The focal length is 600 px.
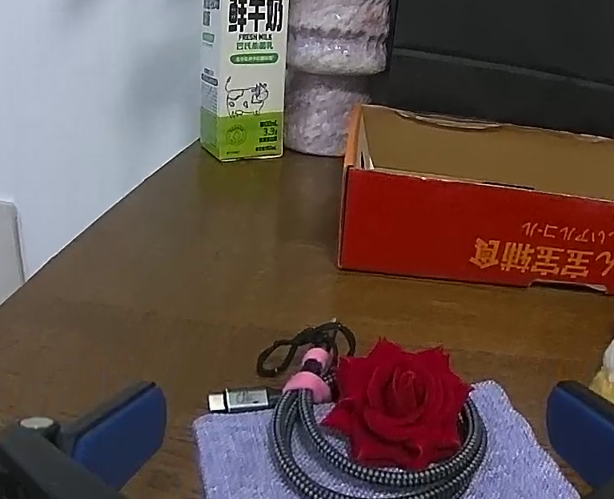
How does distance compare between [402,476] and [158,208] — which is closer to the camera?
[402,476]

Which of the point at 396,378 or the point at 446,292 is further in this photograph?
the point at 446,292

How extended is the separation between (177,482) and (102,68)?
26.80 inches

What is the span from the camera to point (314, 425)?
232 mm

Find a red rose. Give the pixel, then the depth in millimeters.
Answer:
(401, 407), 221 millimeters

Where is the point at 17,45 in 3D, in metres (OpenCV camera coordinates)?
(-0.430, -0.293, 0.768)

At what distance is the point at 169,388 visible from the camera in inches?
10.92

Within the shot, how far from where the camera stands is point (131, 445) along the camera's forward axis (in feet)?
0.397

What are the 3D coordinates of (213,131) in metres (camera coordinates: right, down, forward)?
(-0.097, -0.121, 0.605)

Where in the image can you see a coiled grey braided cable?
(377, 475)

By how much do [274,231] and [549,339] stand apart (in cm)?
21.9

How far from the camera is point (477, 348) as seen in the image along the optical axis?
321 mm

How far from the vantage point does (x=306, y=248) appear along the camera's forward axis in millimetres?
430

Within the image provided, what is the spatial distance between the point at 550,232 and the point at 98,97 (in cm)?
64.6

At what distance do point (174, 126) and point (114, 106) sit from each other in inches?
3.67

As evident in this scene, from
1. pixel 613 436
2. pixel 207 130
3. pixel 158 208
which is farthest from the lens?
pixel 207 130

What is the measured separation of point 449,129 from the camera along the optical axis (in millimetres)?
567

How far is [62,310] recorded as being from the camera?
33.2cm

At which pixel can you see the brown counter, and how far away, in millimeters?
[169,267], 390 millimeters

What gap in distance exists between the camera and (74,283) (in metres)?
0.362
